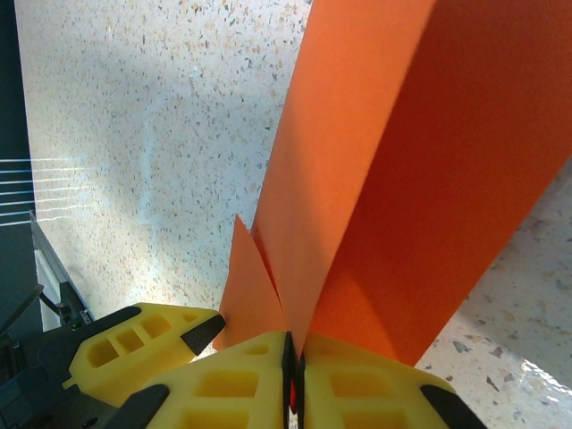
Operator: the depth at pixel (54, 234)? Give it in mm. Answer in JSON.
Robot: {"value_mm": 490}
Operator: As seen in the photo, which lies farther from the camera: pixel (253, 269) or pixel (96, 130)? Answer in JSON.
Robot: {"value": "pixel (96, 130)"}
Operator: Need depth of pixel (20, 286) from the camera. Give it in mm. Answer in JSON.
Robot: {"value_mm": 619}
